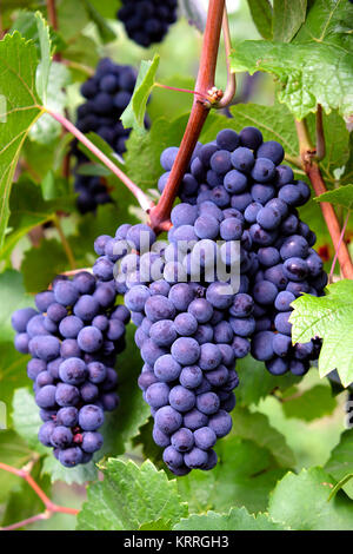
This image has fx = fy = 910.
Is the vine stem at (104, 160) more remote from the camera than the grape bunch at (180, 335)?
Yes.
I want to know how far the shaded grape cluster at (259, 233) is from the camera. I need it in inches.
~19.7 inches.
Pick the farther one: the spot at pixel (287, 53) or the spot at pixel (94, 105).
The spot at pixel (94, 105).
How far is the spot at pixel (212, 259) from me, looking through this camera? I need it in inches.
~18.9 inches.
